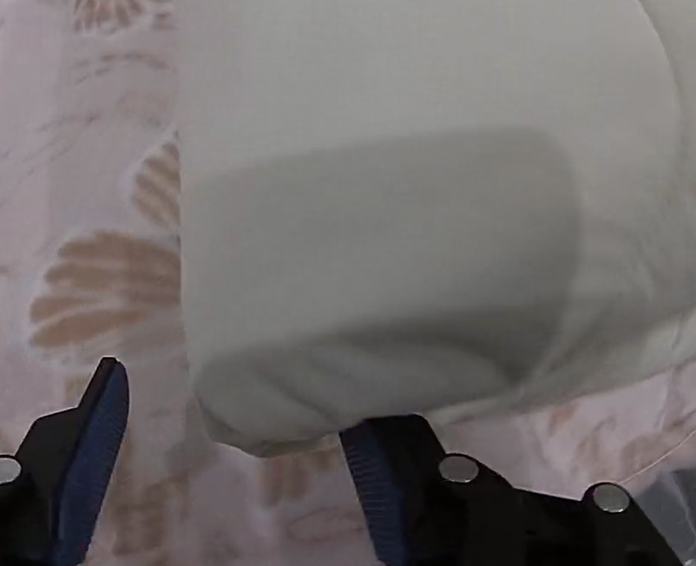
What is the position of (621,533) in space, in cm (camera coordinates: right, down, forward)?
(4.4, 3.8, 6.8)

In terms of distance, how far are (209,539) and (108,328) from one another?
7.9 cm

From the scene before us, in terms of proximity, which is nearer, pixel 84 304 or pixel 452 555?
pixel 452 555

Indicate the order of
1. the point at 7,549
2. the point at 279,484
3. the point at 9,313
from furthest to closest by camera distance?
1. the point at 279,484
2. the point at 9,313
3. the point at 7,549

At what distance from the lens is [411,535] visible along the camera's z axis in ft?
0.246

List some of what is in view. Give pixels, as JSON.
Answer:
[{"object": "lifted coat", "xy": [488, 10]}]

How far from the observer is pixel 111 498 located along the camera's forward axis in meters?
0.150

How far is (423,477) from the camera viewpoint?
85 mm

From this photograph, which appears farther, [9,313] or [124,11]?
[124,11]

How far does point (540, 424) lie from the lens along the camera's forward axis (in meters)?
0.228

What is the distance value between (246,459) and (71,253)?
9.2 centimetres

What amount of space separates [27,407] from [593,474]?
24.7 cm

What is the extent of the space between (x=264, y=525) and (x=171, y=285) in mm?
90

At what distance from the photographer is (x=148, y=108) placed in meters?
0.197

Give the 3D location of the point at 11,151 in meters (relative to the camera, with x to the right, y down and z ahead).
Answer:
(-0.125, -0.048, 0.167)

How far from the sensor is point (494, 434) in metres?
0.215

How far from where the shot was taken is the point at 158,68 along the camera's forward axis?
208 mm

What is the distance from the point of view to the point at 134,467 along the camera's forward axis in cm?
15.5
